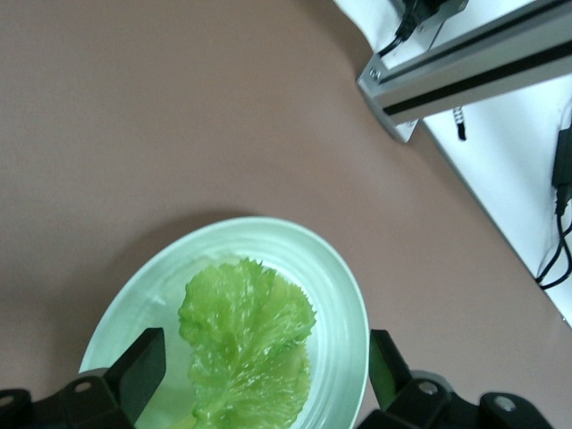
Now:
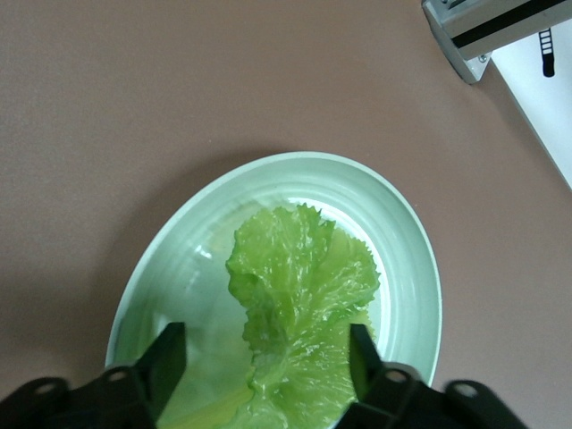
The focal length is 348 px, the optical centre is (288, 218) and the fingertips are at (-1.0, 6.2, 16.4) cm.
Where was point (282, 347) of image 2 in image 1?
[222, 381]
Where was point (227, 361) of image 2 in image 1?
[176, 393]
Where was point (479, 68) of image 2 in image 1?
[407, 131]
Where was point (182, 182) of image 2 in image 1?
[144, 241]
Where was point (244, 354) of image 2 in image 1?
[192, 386]
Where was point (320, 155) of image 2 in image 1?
[263, 219]
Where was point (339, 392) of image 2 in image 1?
[277, 416]
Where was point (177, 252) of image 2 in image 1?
[137, 302]
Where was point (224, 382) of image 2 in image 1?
[173, 411]
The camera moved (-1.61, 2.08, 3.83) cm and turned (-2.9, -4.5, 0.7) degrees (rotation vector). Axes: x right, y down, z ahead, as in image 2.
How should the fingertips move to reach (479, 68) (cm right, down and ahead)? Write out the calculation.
In image 1: (407, 131)
Lens distortion: small
Corrected for the turn = (407, 131) rotated by (2.9, 4.5, -0.7) degrees = (439, 107)
Parallax in x = 439 - 479 = -40 px
Pixels from centre = 439 - 288 = 151 px
Depth = (focal length · move right - pixels from centre · move ahead) / parallax = (348 · (-1.61) - 151 · 3.83) / (-40) = (-560.28 - 578.33) / (-40) = -1138.61 / (-40) = 28.5 cm
Right of the camera ≈ 15.8 cm
Down from the camera ≈ -12.5 cm
Offset = (right, down, depth) - fingertips = (15.8, -12.5, 28.5) - (-1.0, 6.2, 16.4) = (16.8, -18.7, 12.1) cm
Is that point where the fingertips would close? no
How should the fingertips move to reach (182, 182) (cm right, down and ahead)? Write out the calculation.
In image 1: (144, 241)
Lens distortion: small
Corrected for the turn = (144, 241) rotated by (2.9, 4.5, -0.7) degrees = (176, 224)
Parallax in y = 224 - 182 = 42 px
Pixels from centre = 224 - 218 = 6 px
Depth = (focal length · move down - pixels from centre · move ahead) / parallax = (348 · 2.08 - 6 · 3.83) / 42 = (723.84 - 22.98) / 42 = 700.86 / 42 = 16.7 cm
Right of the camera = (x - centre x) · depth / focal length = (182 - 288) · 16.7 / 348 = -5.1 cm
Down from the camera = (y - centre y) · depth / focal length = (182 - 218) · 16.7 / 348 = -1.7 cm
Offset = (right, down, depth) - fingertips = (-5.1, -1.7, 16.7) - (-1.0, 6.2, 16.4) = (-4.1, -7.9, 0.3) cm
Is that point where the fingertips would close? no
